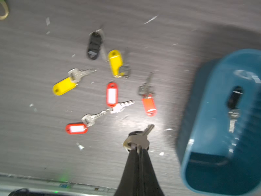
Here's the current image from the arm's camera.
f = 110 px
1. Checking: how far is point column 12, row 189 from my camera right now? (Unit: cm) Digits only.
28.5
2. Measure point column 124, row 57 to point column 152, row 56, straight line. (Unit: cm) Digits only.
5.4
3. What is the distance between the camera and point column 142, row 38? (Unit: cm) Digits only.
20.4
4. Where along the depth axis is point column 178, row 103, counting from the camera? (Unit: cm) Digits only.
23.1
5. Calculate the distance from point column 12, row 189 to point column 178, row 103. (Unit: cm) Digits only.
43.8
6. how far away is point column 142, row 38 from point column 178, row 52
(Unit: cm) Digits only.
7.5
